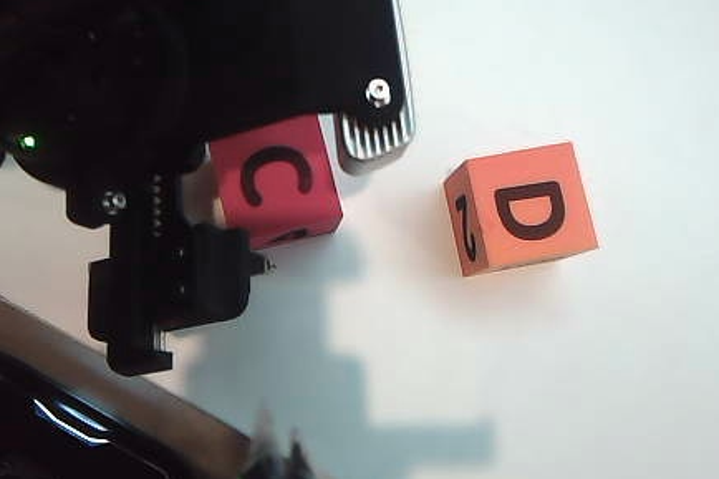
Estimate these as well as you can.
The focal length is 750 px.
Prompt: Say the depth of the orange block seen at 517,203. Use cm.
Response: Roughly 34.0 cm.

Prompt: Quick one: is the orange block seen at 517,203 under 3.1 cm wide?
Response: No.

